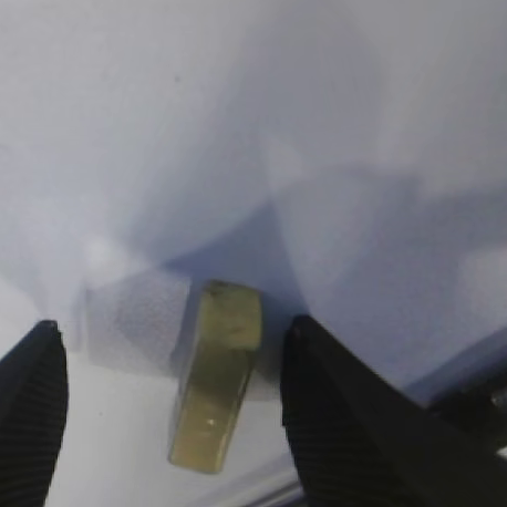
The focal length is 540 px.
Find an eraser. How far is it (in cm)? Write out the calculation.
Location: (216, 375)
Edges: (196, 471), (238, 285)
Span in pixels = sqrt((238 - 196)^2 + (471 - 285)^2) = 191 px
Actual span ≈ 3.8 cm
Distance from the camera = focal length * actual span / span in pixels = 540 * 3.8 / 191 = 10.7 cm
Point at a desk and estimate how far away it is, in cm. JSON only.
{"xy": [152, 110], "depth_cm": 10.6}
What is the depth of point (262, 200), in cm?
11.0
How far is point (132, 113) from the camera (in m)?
0.107
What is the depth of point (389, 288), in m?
0.112
